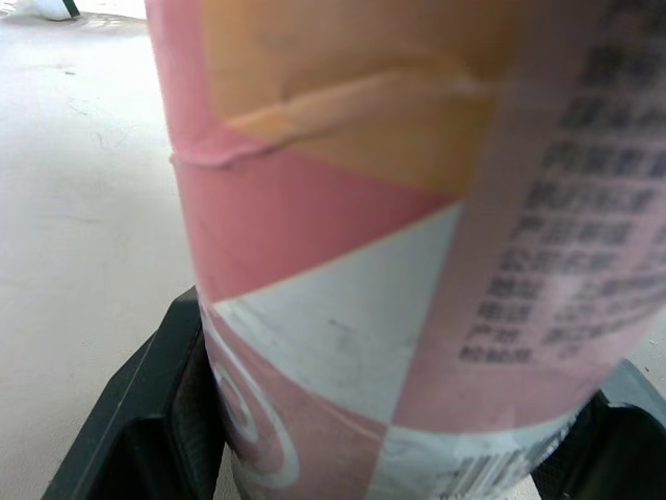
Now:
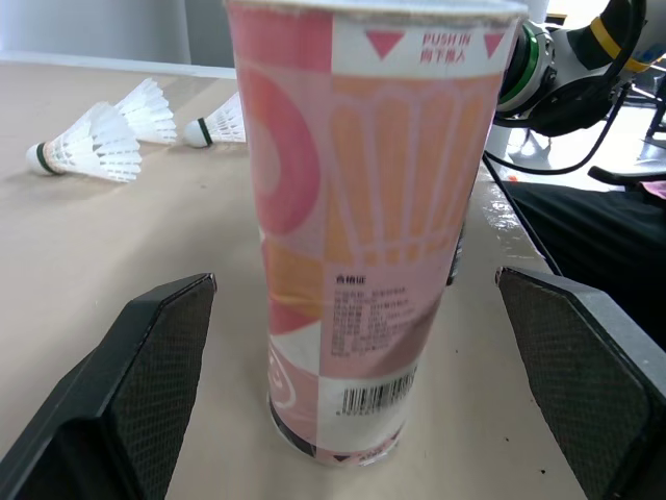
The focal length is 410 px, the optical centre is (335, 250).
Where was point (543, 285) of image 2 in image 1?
on the gripper
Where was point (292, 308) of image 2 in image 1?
moved
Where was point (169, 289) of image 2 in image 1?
on the gripper
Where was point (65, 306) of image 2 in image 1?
out of view
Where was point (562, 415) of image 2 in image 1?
on the gripper
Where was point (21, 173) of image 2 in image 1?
out of view
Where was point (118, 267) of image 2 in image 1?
out of view
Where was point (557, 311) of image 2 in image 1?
on the gripper
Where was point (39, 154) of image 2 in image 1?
out of view
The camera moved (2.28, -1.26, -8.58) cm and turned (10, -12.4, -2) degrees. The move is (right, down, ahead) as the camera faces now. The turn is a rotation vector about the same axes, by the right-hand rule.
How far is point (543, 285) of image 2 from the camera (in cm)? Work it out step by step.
Same point in image 1: it moves with the camera, so can't triangulate
Depth ≈ 8.2 cm
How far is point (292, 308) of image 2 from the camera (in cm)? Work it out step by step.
Same point in image 1: it moved, so can't triangulate
Depth ≈ 10.7 cm
